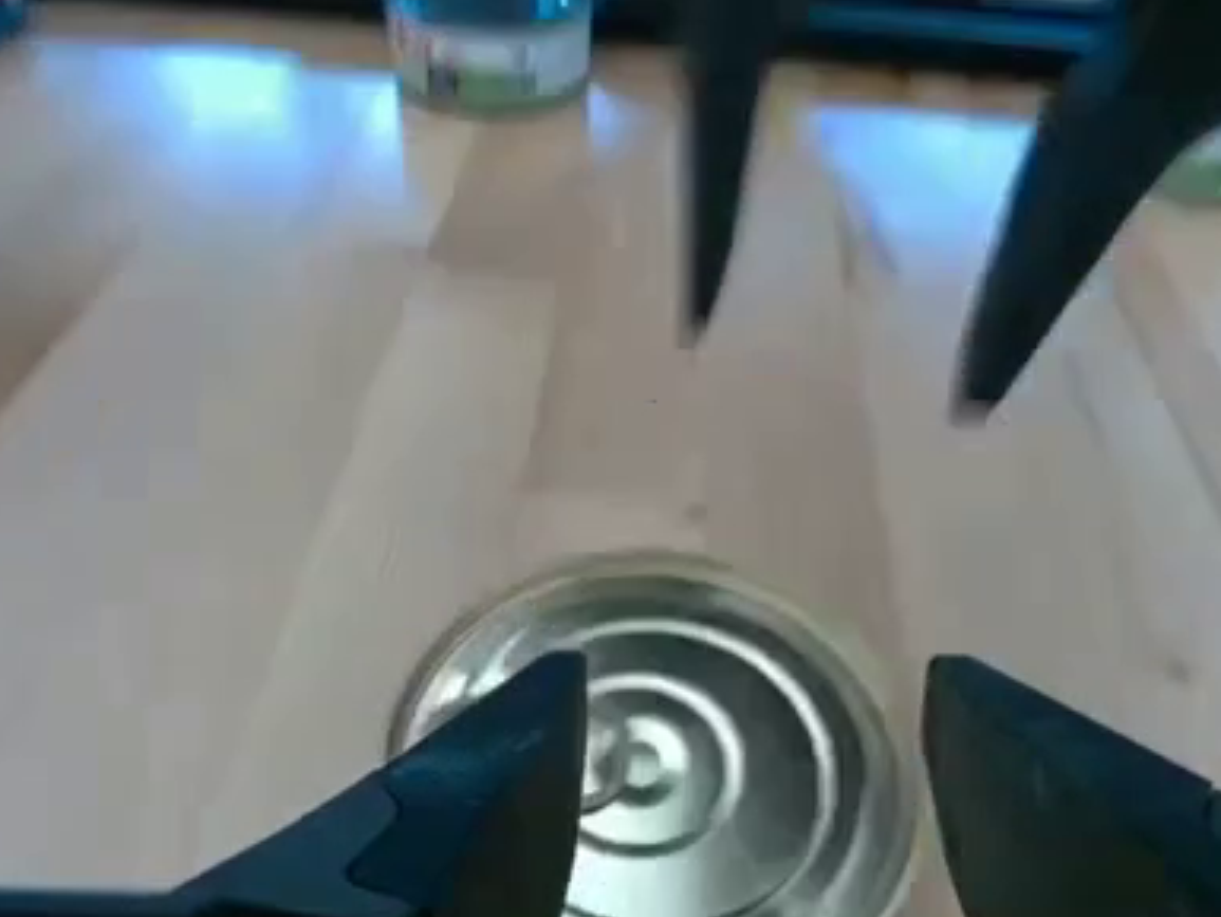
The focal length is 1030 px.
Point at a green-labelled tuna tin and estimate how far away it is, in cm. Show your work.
Position in the image: (489, 20)
Edge pixels: (388, 34), (588, 34)
Size in the image = 588 - 388 = 200 px
True size: about 8.0 cm
Depth = focal length * true size / size in the image = 1030 * 8.0 / 200 = 41.2 cm
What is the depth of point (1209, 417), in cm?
30.3
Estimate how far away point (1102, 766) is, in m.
0.078
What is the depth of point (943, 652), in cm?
23.0
